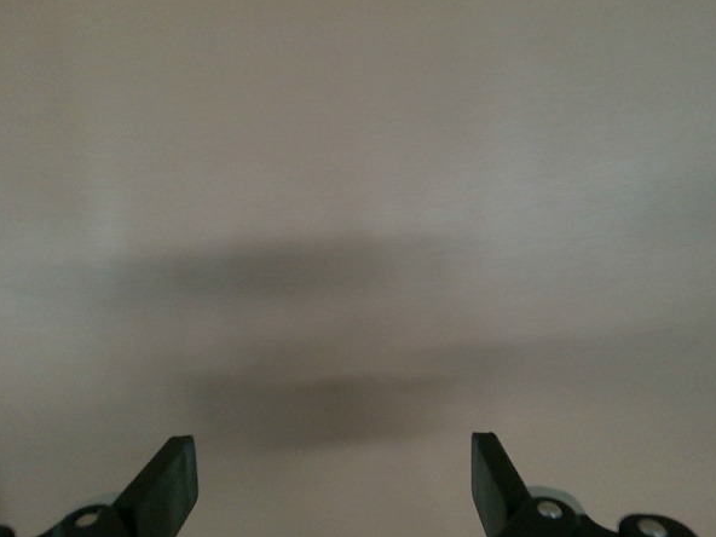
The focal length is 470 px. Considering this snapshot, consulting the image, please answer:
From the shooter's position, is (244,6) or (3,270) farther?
(3,270)

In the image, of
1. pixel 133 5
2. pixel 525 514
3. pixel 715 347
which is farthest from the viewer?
pixel 133 5

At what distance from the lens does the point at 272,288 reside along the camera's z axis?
0.258 meters

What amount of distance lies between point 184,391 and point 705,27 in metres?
0.335

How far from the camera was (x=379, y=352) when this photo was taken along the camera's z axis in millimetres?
254

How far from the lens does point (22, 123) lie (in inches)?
10.55

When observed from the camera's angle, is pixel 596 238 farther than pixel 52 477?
No

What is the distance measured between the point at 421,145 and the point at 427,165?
0.011 metres

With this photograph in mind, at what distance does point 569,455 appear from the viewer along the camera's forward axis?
9.72 inches

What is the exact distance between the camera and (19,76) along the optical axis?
0.875ft

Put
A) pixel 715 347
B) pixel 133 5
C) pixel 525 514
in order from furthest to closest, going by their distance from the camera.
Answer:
pixel 133 5, pixel 715 347, pixel 525 514

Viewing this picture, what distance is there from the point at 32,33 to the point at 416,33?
0.707 feet

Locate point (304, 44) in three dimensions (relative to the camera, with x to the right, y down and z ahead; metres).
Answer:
(-0.029, -0.120, 0.250)

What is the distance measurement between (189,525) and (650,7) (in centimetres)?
37.5

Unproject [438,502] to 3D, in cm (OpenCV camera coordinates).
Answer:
(4.4, 12.9, 25.5)

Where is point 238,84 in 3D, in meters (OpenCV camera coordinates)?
(-0.065, -0.100, 0.255)

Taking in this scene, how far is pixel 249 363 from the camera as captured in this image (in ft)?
0.858

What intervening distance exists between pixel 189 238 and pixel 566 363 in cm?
21.5

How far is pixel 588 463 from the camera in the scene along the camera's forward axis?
0.246 m

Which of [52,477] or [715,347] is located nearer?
[715,347]

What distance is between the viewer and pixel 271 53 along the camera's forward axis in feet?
0.827

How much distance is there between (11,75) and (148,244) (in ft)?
0.409

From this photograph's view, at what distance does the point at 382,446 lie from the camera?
0.256m
